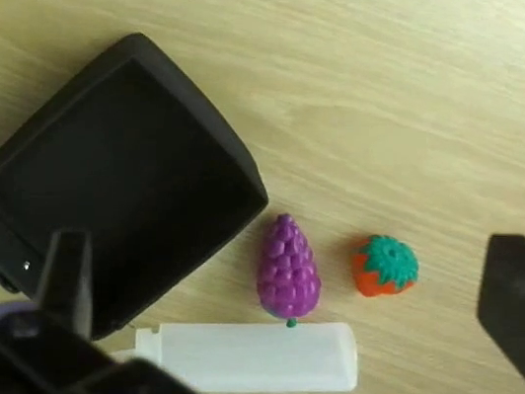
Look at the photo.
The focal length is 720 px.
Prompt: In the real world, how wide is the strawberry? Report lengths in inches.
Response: Approximately 1.8in

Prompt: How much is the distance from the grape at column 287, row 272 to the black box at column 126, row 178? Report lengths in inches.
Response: Approximately 5.3in

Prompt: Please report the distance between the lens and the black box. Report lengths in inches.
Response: Approximately 20.6in

